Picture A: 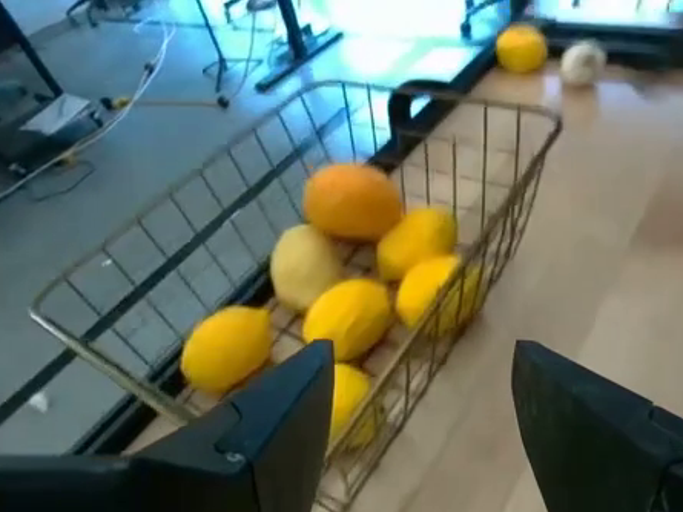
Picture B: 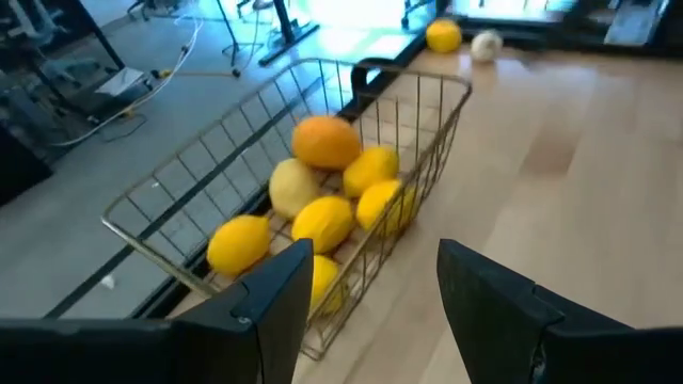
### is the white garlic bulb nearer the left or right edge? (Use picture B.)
right

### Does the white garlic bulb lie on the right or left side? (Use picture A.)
right

